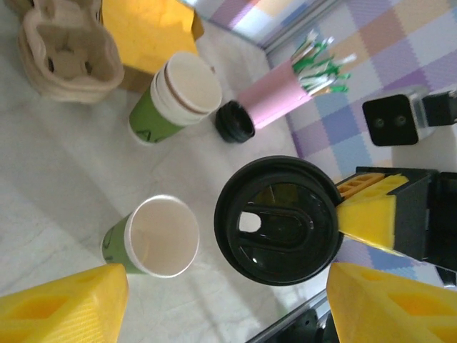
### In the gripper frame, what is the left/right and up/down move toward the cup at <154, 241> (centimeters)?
9.3 cm left / 17.4 cm down.

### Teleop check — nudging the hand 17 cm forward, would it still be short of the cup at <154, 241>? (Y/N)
Y.

